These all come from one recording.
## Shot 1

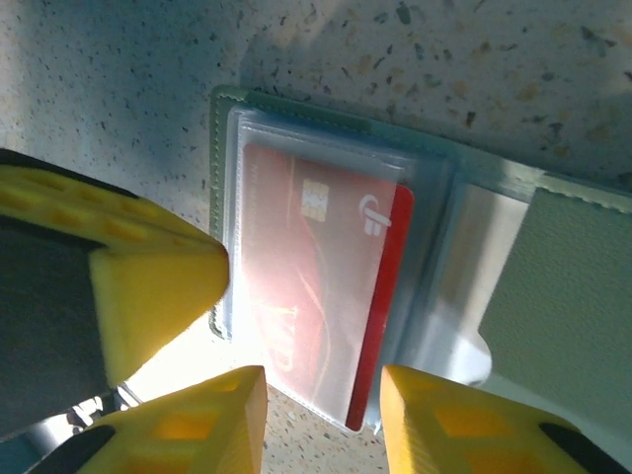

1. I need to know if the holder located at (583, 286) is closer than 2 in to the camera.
No
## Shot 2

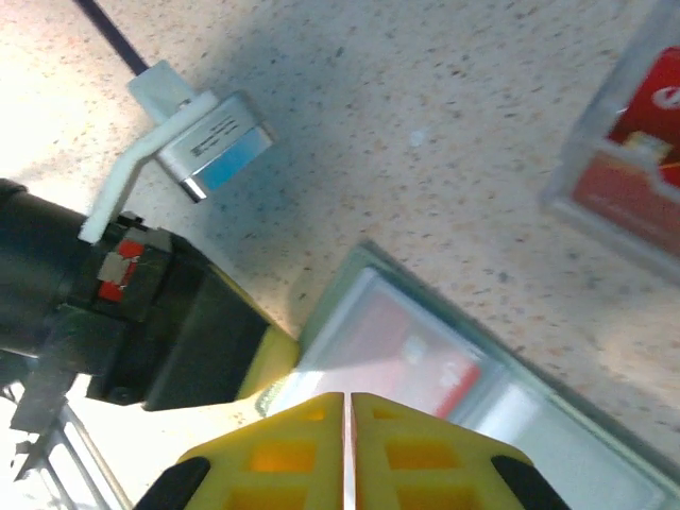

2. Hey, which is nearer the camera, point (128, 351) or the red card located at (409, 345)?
point (128, 351)
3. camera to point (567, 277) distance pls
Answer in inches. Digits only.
6.3
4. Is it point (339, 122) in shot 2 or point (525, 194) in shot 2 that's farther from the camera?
point (339, 122) in shot 2
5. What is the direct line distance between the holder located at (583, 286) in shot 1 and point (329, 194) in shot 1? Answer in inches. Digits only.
2.5
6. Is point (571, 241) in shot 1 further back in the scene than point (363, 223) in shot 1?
No
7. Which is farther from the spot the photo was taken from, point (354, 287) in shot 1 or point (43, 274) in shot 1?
point (354, 287) in shot 1
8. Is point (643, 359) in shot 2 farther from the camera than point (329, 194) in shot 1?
Yes
